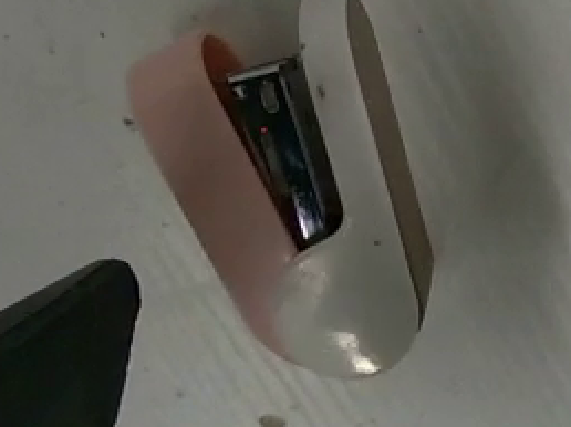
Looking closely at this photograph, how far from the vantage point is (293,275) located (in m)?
0.152

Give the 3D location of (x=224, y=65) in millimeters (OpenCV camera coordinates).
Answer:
(-10, -26, 156)

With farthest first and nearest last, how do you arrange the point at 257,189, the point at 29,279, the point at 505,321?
the point at 29,279 > the point at 505,321 > the point at 257,189

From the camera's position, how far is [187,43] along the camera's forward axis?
152 mm

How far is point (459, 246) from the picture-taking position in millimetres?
170

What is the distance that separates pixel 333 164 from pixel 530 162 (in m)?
0.043

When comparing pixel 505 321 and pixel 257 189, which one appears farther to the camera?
pixel 505 321

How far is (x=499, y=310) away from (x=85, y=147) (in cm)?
8.9

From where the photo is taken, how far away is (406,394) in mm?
184

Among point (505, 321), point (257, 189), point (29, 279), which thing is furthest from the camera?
point (29, 279)

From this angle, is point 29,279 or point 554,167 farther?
point 29,279

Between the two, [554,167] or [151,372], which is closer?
[554,167]

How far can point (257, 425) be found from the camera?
194 mm

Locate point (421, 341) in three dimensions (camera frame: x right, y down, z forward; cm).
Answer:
(2.8, 2.6, 17.9)

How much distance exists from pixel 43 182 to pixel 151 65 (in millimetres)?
46

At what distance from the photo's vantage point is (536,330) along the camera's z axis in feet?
0.567

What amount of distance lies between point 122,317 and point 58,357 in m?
0.027

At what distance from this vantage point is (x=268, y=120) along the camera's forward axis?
149mm

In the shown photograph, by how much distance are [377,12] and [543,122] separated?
0.037 metres

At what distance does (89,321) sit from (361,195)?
0.046 metres

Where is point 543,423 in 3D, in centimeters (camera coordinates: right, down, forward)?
(5.4, 4.4, 17.9)

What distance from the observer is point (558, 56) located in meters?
0.154

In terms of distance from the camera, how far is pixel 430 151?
0.165m
